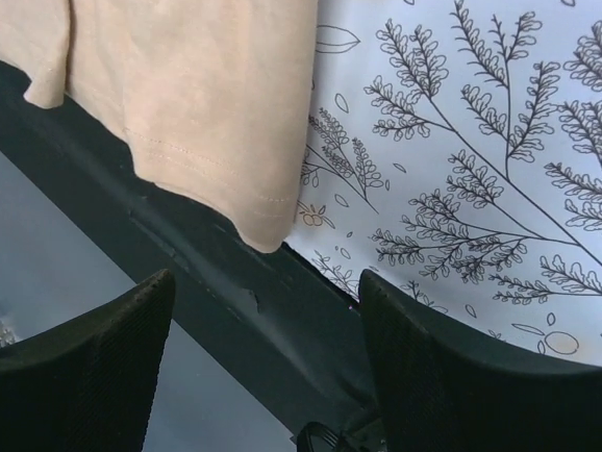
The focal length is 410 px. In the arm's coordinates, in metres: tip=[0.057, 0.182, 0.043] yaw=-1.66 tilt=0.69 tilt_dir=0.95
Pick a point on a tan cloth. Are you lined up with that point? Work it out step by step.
Tan cloth: at (191, 60)
Where the gripper would land if lowered straight down: (311, 236)
Gap right in the image: about -0.055 m
Gap up in the image: about 0.066 m
Image right, in the arm's axes = (cos(yaw), sin(yaw)) = (cos(-1.66), sin(-1.66)) = (-0.089, -0.996)
Image up, in the arm's axes = (-sin(yaw), cos(yaw)) = (0.996, -0.089)
Move = gap right * image right + gap up * image up = -0.055 * (-0.089, -0.996) + 0.066 * (0.996, -0.089) = (0.071, 0.049) m
Target = tip + move = (0.057, 0.182) + (0.071, 0.049) = (0.128, 0.231) m
Length of the move = sqrt(0.071^2 + 0.049^2) = 0.086 m
Lined up (within 0.02 m)? 0.086 >= 0.02, so no
